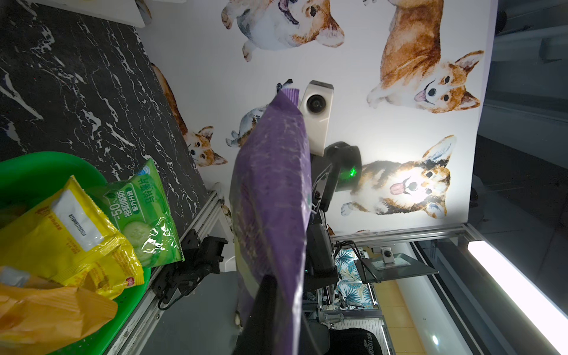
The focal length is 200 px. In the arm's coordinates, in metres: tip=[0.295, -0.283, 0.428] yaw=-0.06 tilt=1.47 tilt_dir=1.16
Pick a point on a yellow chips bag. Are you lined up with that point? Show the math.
Yellow chips bag: at (64, 243)
Spot straight below the gripper: (244, 288)
Error right in the picture ≈ 0.026 m (measured parallel to the ground, though from here the point appears left of the landing spot)
Error up in the picture ≈ 0.063 m
Picture right, in the arm's axes = (cos(yaw), sin(yaw)) = (cos(-0.06), sin(-0.06)) = (0.998, -0.060)
Picture up, in the arm's axes = (-sin(yaw), cos(yaw)) = (0.060, 0.998)
Move = error right · picture right + error up · picture up = 0.026 · (0.998, -0.060) + 0.063 · (0.060, 0.998) = (0.030, 0.061) m
Target = tip + move = (0.295, -0.283) + (0.030, 0.061) = (0.325, -0.222) m
Length of the move = √(0.030² + 0.061²) = 0.068 m
Lined up (within 0.02 m)? 0.068 ≥ 0.02, so no
